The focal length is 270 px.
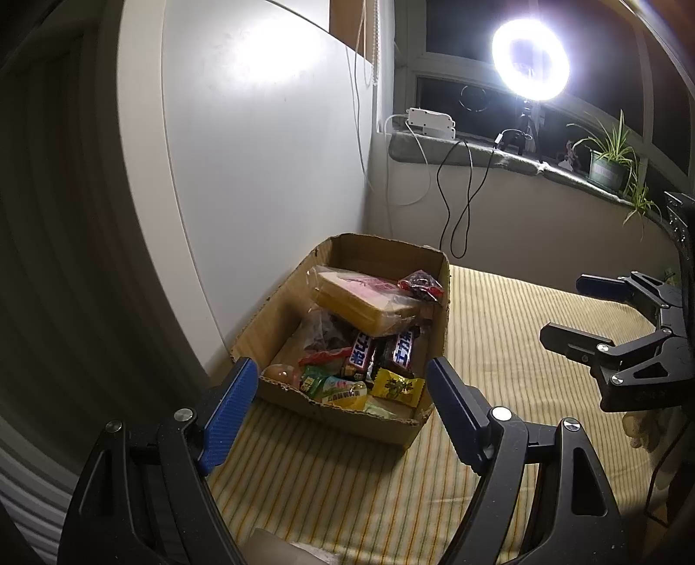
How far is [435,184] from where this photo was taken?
654mm

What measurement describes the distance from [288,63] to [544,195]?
69.7cm

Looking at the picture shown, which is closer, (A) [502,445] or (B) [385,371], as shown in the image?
(A) [502,445]

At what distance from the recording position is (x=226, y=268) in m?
0.24

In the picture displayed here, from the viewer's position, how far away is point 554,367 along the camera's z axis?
0.25 meters

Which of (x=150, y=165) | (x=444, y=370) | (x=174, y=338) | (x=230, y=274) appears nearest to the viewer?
(x=444, y=370)

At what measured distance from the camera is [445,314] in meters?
0.26

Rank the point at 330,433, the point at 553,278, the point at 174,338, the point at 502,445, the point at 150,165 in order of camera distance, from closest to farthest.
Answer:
the point at 502,445 → the point at 150,165 → the point at 174,338 → the point at 330,433 → the point at 553,278

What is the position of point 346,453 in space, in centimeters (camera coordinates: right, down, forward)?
(0.3, 13.9, 19.5)

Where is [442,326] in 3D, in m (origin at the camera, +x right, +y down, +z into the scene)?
(0.097, 0.037, 0.245)

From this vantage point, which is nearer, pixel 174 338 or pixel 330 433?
pixel 174 338

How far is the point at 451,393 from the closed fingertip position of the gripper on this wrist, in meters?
0.06

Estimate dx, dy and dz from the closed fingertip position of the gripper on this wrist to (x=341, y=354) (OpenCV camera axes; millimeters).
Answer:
(-1, 29, 123)

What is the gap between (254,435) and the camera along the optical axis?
0.20 meters

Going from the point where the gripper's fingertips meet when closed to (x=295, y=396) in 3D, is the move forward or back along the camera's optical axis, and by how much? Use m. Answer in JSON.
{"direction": "forward", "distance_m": 0.053}

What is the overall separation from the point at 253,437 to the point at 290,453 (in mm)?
38

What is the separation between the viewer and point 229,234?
0.758 feet

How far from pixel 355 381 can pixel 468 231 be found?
2.025ft

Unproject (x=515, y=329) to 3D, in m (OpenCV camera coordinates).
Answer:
(0.240, 0.057, 0.313)

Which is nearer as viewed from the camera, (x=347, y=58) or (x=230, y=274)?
(x=230, y=274)

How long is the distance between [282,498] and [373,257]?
32.9cm

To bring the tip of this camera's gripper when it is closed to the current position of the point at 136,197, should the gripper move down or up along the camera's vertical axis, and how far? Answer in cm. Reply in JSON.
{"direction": "up", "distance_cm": 9.0}

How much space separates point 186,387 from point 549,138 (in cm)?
168.5

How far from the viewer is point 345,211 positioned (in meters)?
0.56

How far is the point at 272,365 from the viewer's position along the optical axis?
252mm

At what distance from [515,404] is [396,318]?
0.17 m

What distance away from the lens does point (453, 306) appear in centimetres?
35.6
